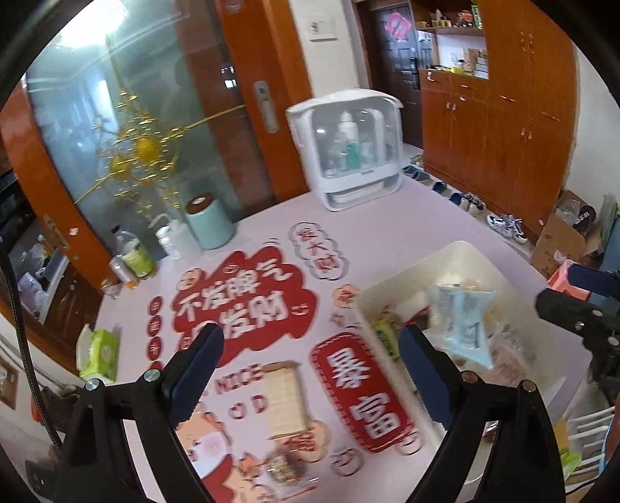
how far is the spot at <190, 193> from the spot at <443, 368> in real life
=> It comes to 73.5 centimeters.
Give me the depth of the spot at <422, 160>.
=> The spot at <422, 160> sits about 203.9 centimeters away.
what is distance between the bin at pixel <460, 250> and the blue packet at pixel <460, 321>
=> Somewhere around 15.1 centimeters.
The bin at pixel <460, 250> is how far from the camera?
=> It's about 37.0 centimeters away.
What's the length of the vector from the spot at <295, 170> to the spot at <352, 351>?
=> Close to 55.5 centimeters.
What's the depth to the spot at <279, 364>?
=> Approximately 37.4 centimeters.
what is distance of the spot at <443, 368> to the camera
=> Somewhere near 7.3 centimeters.
